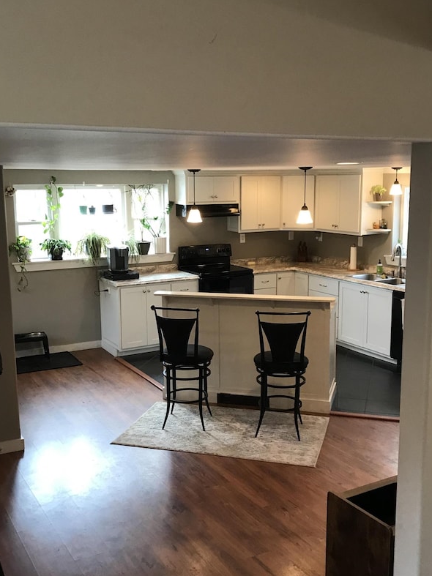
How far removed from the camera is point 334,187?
7648mm

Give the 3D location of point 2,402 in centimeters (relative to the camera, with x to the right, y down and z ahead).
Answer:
(-166, 89, 461)

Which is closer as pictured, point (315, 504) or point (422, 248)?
point (422, 248)

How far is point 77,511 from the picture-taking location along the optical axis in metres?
3.82

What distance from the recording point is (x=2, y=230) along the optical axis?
4475 millimetres

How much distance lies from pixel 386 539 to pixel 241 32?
2002mm

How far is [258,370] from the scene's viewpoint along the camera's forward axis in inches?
192

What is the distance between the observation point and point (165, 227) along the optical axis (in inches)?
309

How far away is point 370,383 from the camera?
6.11 m

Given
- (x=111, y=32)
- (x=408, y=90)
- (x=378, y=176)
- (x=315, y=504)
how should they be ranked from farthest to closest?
(x=378, y=176) → (x=315, y=504) → (x=408, y=90) → (x=111, y=32)

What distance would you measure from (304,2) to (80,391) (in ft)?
16.2

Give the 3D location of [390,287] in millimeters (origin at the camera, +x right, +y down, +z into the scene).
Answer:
(1938, -8, 6606)

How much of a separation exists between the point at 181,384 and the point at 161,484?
1627mm

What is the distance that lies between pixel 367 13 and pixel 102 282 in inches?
230

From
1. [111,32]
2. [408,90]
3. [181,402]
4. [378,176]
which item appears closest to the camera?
[111,32]

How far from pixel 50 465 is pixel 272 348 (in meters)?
1.92

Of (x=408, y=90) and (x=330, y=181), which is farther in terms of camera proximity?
(x=330, y=181)

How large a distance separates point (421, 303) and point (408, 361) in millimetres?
227

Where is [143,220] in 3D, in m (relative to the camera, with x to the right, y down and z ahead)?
(-0.94, -0.87, 7.70)

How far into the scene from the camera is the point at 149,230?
7800 millimetres

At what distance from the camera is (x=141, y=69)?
58.7 inches

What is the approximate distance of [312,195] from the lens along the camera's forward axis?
8.01 m

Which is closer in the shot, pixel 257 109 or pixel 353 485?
pixel 257 109
